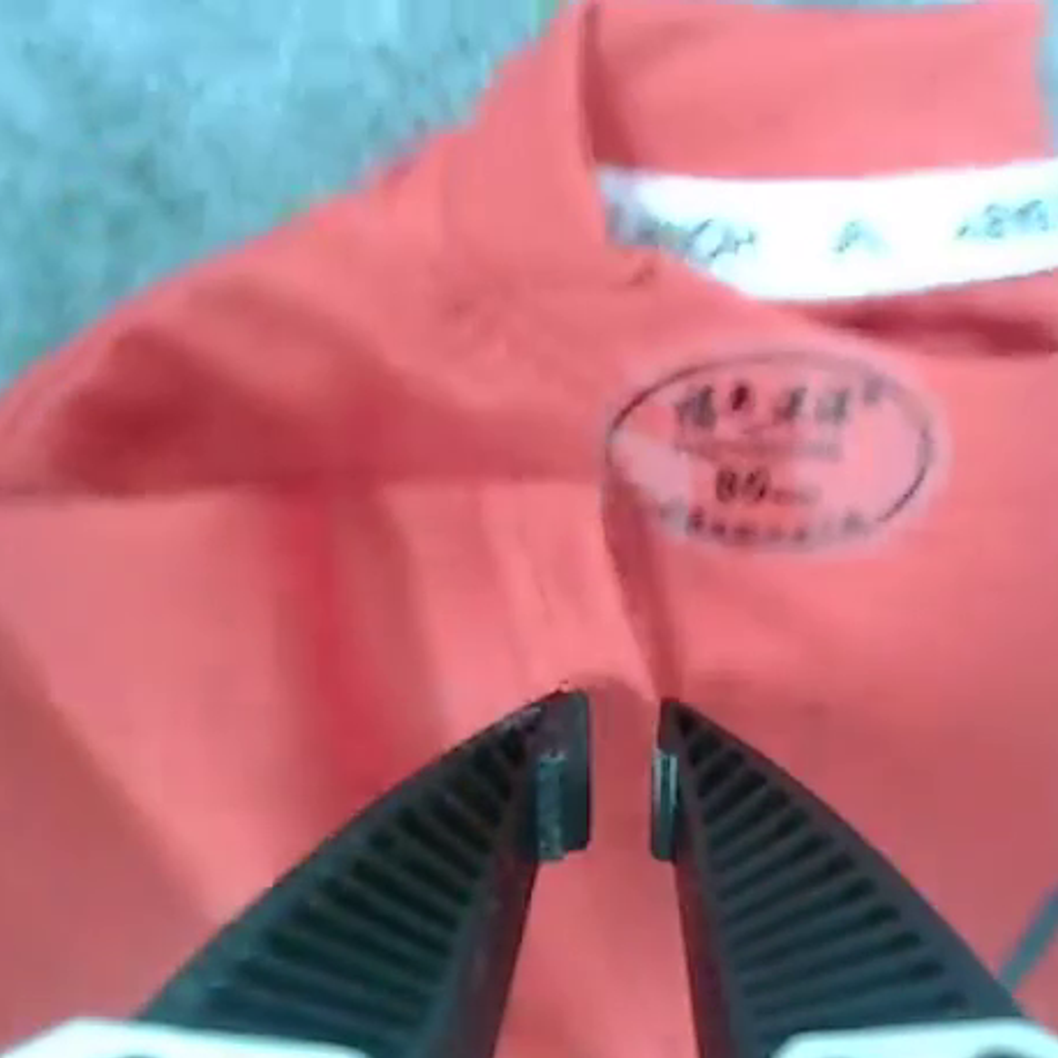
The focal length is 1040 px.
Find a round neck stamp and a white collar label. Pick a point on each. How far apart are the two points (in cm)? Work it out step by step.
Round neck stamp: at (770, 451), depth ≈ 13.0 cm
White collar label: at (828, 227), depth ≈ 12.3 cm
Gap in the image plane ≈ 2.6 cm
Depth gap = 13.0 - 12.3 = 0.7 cm
Distance = √(gap in the image plane² + depth gap²) = √(2.6² + 0.7²) = 2.7 cm
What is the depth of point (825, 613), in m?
0.14
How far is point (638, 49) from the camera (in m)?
0.12
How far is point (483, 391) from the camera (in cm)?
12.5
